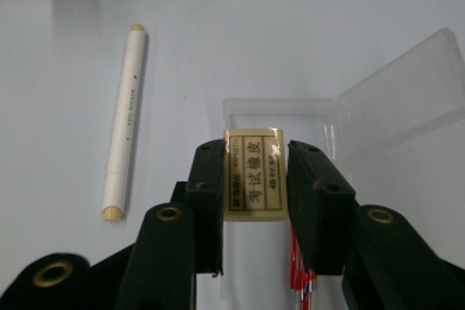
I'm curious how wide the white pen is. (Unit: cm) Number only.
1.4

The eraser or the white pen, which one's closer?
eraser

